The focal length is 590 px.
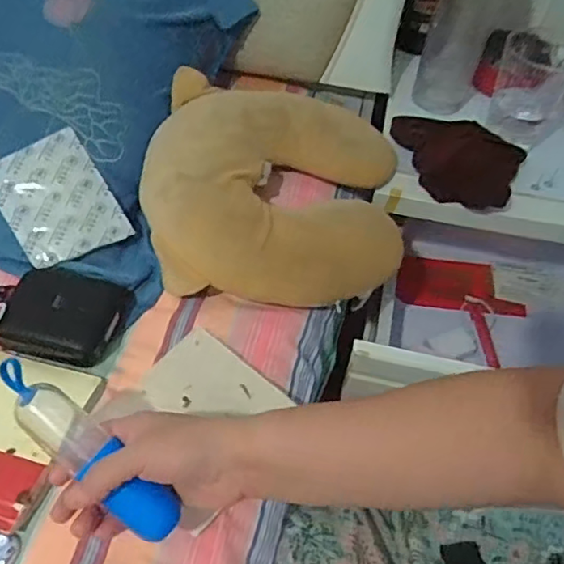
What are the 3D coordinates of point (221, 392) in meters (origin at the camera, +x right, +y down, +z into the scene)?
(-0.054, 0.098, 0.522)

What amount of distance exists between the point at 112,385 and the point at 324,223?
0.26m

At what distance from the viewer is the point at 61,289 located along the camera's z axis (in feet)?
1.84

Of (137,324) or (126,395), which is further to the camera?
(137,324)

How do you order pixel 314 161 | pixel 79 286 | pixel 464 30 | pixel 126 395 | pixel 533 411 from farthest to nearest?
pixel 464 30 > pixel 314 161 > pixel 79 286 > pixel 126 395 > pixel 533 411

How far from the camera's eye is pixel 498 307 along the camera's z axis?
32.25 inches

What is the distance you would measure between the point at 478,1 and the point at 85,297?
590mm

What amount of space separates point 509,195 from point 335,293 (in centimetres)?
24.4

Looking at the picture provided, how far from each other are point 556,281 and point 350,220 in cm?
39.8

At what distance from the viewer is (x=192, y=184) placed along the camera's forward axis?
1.859 feet

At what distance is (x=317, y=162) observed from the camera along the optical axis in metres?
0.68

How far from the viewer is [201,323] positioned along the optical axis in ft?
1.86

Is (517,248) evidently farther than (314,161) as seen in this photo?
Yes

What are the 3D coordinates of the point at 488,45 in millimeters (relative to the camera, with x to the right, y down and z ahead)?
(296, -339, 849)

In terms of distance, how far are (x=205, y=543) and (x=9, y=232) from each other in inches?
14.07

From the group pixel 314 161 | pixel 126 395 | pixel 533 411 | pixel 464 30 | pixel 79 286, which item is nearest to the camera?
pixel 533 411

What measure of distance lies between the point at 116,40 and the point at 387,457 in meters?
0.53

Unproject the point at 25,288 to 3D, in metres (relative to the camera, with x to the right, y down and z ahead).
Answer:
(-0.237, 0.006, 0.545)

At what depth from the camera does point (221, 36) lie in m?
0.71

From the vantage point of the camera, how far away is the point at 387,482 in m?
0.38

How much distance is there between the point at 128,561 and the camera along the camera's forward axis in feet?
1.40

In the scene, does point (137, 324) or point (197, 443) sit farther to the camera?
point (137, 324)

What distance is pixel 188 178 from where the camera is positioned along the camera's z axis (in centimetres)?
57.4
